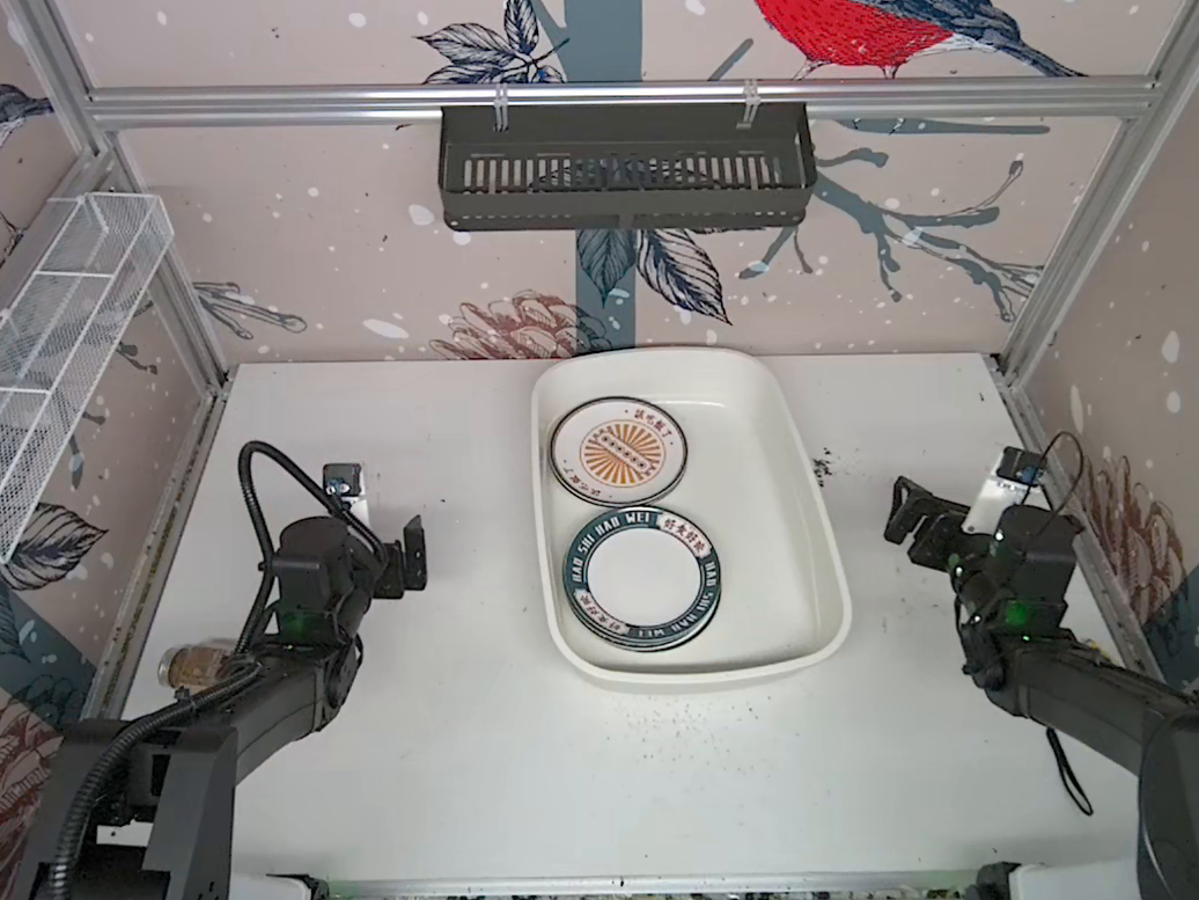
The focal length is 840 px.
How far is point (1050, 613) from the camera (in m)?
0.706
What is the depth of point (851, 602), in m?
0.884
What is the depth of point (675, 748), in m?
0.881
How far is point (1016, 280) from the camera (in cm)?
117.1
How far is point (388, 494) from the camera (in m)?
1.083
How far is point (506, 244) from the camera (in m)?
1.130
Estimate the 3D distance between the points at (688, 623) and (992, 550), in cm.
32.9
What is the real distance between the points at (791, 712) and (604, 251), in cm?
62.5
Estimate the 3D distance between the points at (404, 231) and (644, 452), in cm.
42.7
